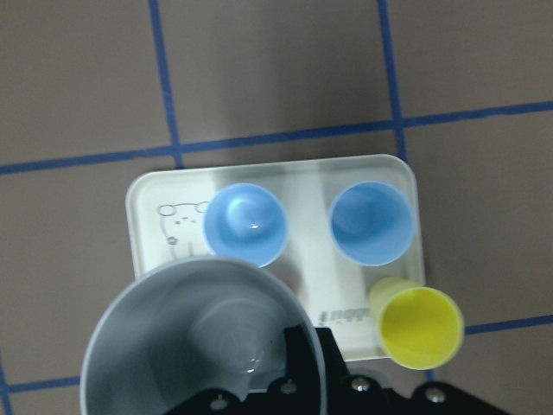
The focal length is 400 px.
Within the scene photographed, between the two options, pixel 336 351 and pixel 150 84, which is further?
pixel 150 84

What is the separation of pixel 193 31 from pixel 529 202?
381 millimetres

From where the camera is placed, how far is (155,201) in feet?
1.335

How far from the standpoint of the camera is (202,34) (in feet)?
1.323

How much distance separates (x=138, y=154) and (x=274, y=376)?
28.4 cm

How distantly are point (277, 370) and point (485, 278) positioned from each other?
0.289m

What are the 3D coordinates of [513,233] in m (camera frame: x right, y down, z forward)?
(0.238, 0.024, 0.405)

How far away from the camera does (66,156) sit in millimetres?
409

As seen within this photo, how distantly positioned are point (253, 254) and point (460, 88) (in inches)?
10.42

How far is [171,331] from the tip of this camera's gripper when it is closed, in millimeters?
69

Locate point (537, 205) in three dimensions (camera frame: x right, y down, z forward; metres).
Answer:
(0.261, -0.004, 0.405)

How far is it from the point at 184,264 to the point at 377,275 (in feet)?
0.934

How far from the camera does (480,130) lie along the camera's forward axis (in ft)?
1.324

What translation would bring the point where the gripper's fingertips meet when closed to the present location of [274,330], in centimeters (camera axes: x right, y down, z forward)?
(-1.5, 0.6, 4.9)

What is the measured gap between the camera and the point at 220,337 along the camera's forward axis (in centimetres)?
21.0

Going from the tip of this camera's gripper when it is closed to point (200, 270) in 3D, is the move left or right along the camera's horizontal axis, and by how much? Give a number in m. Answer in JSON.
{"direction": "left", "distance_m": 0.045}

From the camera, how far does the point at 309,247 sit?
1.328 ft

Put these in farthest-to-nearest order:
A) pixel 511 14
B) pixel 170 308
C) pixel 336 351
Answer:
pixel 511 14, pixel 170 308, pixel 336 351

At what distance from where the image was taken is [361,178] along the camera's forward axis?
40.3 centimetres

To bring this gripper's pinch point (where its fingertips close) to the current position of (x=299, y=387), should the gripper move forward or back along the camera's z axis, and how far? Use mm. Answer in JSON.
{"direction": "back", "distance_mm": 47}

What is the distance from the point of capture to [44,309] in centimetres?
41.3

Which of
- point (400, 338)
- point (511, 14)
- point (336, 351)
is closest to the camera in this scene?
point (336, 351)

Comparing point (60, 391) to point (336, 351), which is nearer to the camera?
point (336, 351)

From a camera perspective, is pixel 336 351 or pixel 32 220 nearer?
pixel 336 351

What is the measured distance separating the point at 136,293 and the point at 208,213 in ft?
0.736

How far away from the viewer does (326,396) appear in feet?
0.367

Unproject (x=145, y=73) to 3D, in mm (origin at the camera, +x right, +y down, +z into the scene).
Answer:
(-135, -138, 405)
